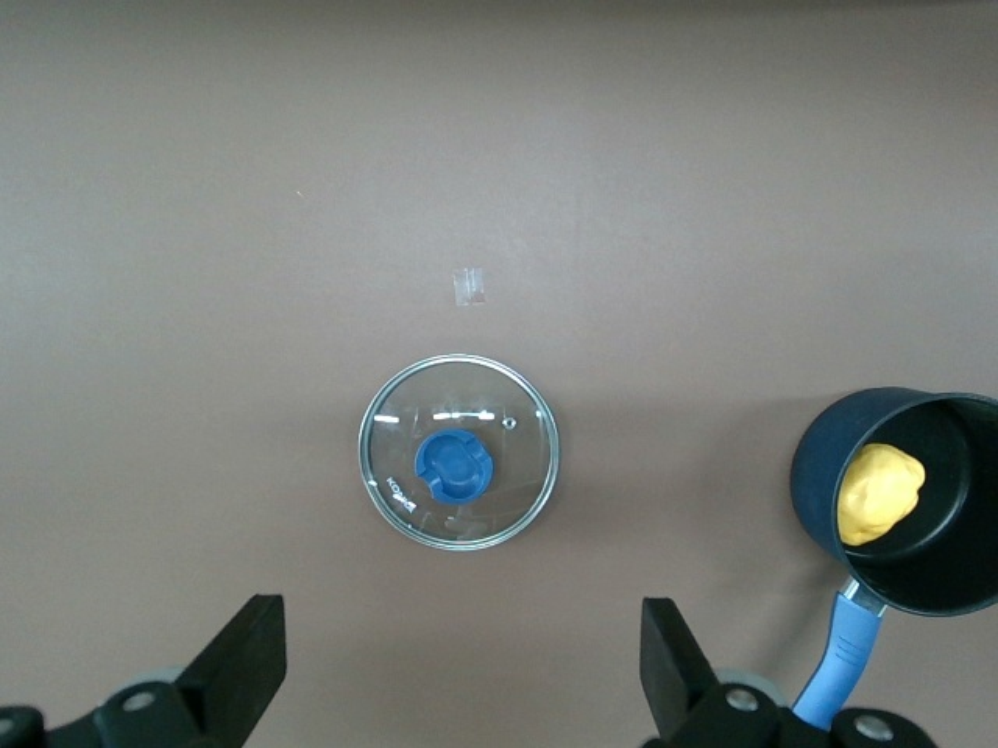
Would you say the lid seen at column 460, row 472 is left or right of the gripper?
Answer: left
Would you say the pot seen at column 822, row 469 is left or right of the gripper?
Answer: right
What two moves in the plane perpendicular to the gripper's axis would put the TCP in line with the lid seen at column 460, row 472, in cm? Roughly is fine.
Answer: 2 centimeters to the left; 4 centimeters down
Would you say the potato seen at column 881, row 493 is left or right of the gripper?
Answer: right
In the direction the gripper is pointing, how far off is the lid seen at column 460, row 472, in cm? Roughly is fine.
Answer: 31 centimeters
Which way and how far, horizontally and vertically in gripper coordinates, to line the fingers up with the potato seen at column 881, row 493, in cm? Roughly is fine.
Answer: 31 centimeters to the right; 5 centimeters down
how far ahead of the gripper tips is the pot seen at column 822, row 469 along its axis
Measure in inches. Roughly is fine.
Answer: 12 inches
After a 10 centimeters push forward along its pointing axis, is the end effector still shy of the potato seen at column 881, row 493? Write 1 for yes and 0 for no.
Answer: 1
